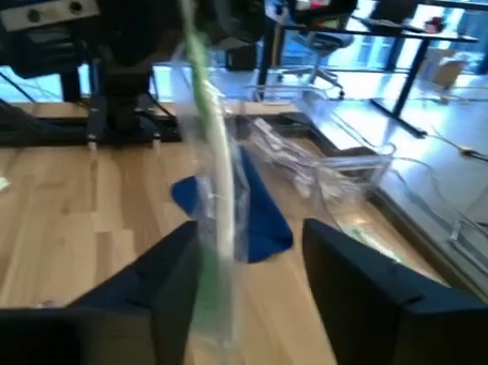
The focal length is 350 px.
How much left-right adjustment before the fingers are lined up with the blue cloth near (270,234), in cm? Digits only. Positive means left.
-4.9
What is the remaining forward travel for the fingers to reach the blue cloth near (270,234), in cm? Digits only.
29.6
